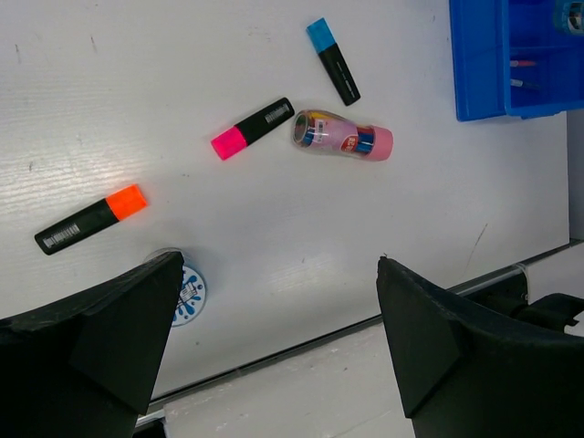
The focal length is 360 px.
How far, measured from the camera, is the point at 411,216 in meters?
0.520

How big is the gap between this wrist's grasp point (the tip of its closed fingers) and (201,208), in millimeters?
273

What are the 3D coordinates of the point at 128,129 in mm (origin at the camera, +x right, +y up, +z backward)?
(-169, 96, -367)

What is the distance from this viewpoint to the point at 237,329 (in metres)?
0.435

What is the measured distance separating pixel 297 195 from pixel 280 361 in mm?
212

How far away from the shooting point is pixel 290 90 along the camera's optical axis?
0.429 meters

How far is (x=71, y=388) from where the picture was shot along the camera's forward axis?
7.7 cm

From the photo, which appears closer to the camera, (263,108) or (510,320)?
(510,320)

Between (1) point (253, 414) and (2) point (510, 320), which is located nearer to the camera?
(2) point (510, 320)

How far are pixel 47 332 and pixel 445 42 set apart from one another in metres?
0.588

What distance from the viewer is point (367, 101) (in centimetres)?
47.1

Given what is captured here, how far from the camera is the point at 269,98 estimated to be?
0.420 meters

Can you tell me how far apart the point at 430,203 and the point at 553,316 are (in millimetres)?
214

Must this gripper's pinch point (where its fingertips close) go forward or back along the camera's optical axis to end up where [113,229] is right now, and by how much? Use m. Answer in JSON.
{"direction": "forward", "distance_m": 0.222}

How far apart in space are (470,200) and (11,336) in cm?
60.0

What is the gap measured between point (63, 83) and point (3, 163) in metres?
0.094

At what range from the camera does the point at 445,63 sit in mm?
515

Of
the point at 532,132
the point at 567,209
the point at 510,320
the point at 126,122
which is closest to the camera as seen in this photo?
the point at 510,320

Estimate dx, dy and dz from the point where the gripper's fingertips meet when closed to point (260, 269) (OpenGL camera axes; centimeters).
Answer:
(-3.2, -4.1, -28.9)

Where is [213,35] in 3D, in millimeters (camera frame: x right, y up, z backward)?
(-86, 205, -389)

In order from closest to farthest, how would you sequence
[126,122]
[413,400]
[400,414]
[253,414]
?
1. [413,400]
2. [126,122]
3. [253,414]
4. [400,414]

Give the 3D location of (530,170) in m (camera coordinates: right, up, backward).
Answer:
(0.410, 0.089, -0.609)

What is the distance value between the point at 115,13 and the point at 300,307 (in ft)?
1.265

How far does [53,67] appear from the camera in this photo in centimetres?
33.7

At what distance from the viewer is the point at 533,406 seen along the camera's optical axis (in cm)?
5.6

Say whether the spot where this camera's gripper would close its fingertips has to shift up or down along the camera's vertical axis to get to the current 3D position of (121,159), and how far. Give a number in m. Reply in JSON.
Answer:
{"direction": "up", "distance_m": 0.082}

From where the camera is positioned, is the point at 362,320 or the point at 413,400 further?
the point at 362,320
